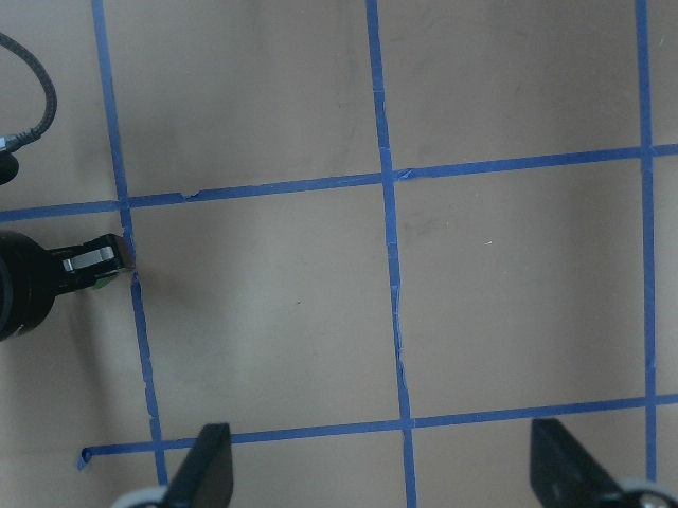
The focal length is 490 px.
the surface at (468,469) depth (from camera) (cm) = 49.2
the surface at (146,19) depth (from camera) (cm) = 42.7
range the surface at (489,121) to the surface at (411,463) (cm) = 33.8
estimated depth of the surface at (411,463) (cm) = 49.1
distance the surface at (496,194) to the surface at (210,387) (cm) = 32.8
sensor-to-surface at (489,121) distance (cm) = 44.1
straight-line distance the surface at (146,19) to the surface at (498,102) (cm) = 31.7
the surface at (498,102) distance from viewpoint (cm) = 43.8
